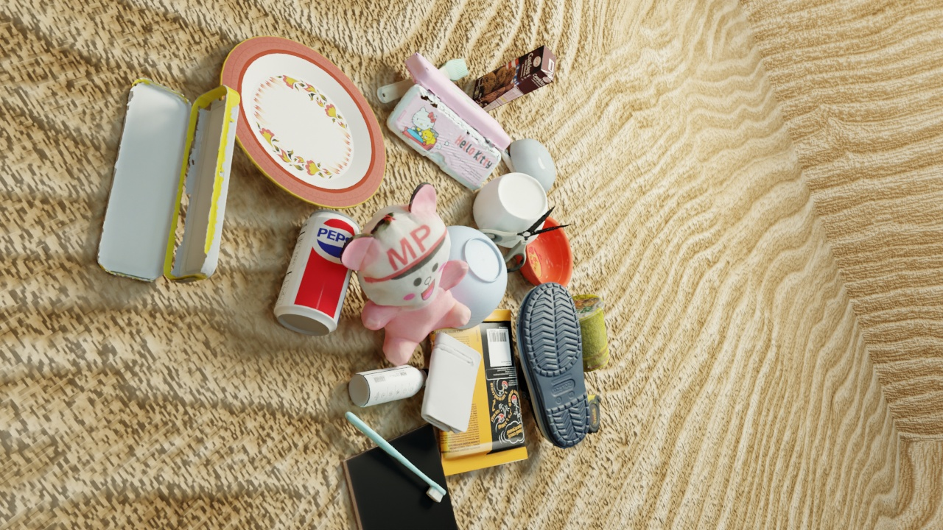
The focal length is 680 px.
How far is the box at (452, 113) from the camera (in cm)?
101.1
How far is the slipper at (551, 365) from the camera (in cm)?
103.9
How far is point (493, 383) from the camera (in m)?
0.937
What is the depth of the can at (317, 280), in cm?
76.9
